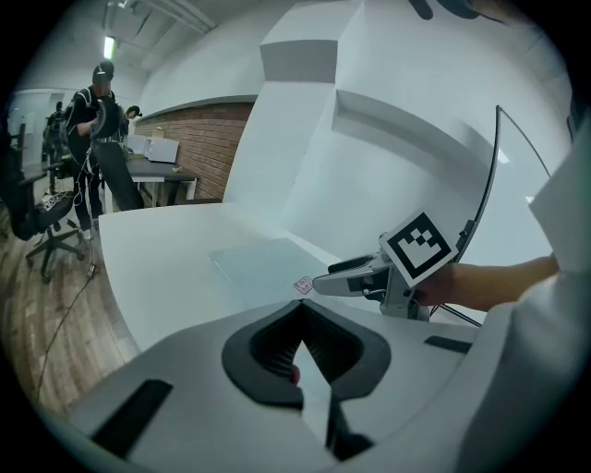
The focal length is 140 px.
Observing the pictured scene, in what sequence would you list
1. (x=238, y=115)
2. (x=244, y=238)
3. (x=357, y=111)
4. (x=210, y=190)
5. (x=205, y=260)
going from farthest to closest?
1. (x=210, y=190)
2. (x=238, y=115)
3. (x=357, y=111)
4. (x=244, y=238)
5. (x=205, y=260)

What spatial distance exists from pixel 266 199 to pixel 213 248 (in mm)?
403

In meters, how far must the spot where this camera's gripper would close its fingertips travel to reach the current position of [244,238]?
0.385

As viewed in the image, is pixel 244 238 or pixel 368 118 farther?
pixel 368 118

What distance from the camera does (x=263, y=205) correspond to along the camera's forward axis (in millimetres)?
682

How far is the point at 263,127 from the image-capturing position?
1.968 ft

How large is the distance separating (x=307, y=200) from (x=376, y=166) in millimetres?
412

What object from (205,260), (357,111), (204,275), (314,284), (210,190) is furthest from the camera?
(210,190)

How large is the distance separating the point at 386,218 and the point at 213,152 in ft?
4.540

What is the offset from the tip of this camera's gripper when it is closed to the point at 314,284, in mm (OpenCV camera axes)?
(18, 23, 94)

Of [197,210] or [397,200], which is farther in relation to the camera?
[397,200]

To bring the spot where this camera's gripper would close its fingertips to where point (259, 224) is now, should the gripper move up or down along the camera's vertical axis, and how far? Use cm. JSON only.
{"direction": "up", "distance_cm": 9.2}

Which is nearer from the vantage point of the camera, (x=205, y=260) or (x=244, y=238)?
(x=205, y=260)

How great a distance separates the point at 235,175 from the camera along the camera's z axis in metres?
0.714

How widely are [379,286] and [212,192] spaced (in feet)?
4.335

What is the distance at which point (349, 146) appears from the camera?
0.646 meters

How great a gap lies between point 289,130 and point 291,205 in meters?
0.360

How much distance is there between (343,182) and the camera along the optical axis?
699 millimetres

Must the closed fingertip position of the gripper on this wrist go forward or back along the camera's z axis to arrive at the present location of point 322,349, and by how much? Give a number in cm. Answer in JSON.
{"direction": "back", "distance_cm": 3.1}

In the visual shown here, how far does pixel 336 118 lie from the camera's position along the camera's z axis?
627 millimetres

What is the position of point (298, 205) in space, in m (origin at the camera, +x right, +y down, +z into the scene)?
(0.006, -0.159, 0.769)

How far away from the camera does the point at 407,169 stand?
1.851 ft

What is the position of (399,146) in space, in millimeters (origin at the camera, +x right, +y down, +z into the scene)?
(523, -451, 552)

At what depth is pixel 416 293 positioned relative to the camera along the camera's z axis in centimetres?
13.0

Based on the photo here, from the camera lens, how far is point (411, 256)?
0.120 m

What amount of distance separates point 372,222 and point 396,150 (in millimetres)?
404

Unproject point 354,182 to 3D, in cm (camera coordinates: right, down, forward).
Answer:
(29.8, -27.2, 68.1)
